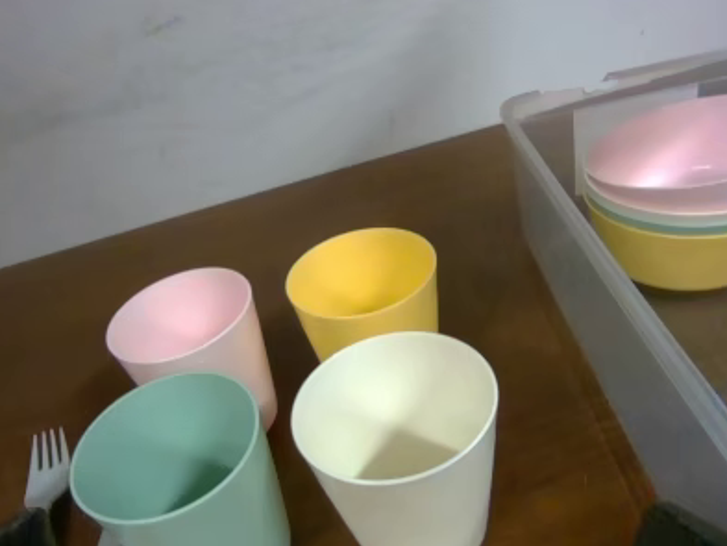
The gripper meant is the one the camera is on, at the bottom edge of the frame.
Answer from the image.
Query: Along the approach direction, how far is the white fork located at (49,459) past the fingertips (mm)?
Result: about 218 mm
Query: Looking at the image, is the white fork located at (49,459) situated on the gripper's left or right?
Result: left
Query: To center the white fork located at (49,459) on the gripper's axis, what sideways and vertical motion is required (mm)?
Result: left: 186 mm, then down: 160 mm
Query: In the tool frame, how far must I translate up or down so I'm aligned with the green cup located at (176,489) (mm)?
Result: down: 127 mm
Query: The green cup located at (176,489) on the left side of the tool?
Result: yes
